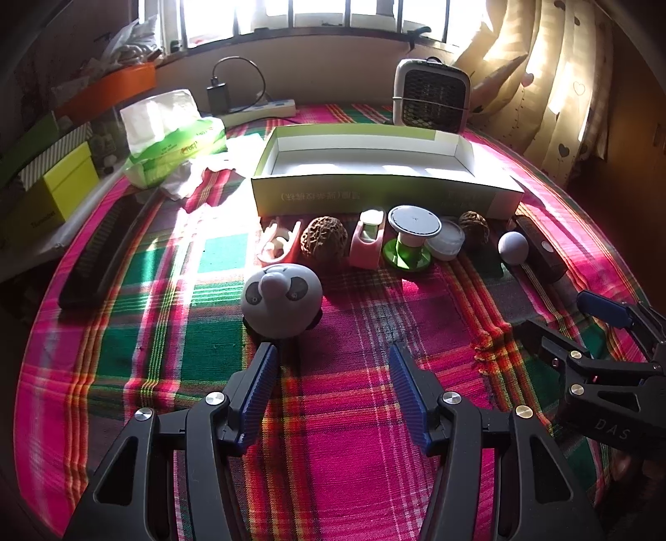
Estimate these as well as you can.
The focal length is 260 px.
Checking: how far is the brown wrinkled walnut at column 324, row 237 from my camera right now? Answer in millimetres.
146 mm

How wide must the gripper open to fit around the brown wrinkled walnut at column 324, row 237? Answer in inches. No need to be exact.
1 in

